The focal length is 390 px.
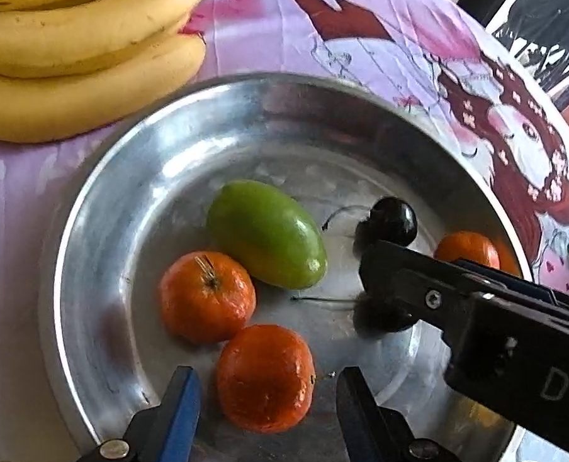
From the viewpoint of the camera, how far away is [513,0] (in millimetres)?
805

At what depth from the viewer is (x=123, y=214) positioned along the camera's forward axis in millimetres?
158

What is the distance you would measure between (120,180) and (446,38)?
359 mm

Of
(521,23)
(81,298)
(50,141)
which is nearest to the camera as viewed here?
(81,298)

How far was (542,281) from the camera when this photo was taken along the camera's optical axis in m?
0.23

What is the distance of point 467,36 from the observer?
0.36 metres

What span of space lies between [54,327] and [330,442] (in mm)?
122

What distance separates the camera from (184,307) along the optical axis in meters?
0.14

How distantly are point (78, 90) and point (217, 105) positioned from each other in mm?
75

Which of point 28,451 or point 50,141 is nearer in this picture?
point 28,451

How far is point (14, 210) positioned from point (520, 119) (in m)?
0.40

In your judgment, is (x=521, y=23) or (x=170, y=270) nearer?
(x=170, y=270)

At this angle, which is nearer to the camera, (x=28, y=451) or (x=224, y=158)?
(x=28, y=451)

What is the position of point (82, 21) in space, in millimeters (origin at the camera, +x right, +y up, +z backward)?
(-98, 108, -153)

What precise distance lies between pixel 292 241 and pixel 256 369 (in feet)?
0.18

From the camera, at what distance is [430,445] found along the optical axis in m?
0.07

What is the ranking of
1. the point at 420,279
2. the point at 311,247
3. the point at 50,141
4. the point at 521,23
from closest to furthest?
the point at 420,279
the point at 311,247
the point at 50,141
the point at 521,23

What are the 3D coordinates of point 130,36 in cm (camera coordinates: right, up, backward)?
(-7.7, 10.3, -17.0)

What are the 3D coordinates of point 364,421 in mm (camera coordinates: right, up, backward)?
(20, -46, -84)

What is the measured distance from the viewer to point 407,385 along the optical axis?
171 millimetres

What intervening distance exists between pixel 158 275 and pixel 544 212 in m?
0.28

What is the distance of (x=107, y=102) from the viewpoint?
0.612 feet

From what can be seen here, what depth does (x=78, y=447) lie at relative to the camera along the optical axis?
0.10 metres
